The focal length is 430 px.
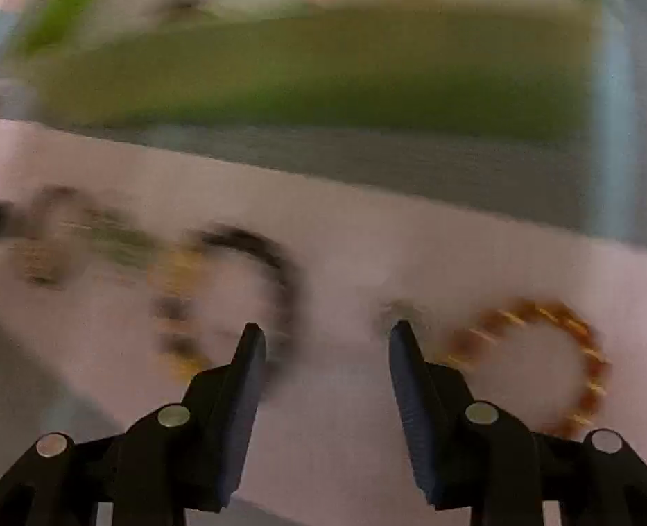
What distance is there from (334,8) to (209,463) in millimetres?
119

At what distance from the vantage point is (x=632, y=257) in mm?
132

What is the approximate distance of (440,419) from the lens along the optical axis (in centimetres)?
8.0

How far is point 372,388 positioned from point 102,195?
0.567 ft

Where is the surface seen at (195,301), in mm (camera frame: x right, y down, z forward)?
(-55, 17, 178)

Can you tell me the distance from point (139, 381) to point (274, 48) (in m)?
0.149

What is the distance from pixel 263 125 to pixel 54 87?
11.9 cm

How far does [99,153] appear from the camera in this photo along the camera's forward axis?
22.2 centimetres

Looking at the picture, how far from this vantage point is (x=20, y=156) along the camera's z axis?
24.9cm

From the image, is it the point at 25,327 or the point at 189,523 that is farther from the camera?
the point at 25,327

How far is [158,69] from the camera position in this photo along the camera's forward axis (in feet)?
0.510

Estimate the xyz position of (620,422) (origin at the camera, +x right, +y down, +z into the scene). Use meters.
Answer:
(0.106, 0.060, 0.119)

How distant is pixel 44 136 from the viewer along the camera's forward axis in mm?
245

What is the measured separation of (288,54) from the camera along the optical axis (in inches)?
5.29

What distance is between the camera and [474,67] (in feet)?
0.393

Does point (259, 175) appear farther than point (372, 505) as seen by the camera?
Yes

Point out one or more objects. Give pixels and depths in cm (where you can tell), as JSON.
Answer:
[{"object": "amber bead bracelet", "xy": [551, 343]}, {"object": "black bracelet", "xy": [263, 255]}, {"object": "green box", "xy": [335, 73], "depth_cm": 14.0}]

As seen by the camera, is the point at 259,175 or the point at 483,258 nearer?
the point at 483,258
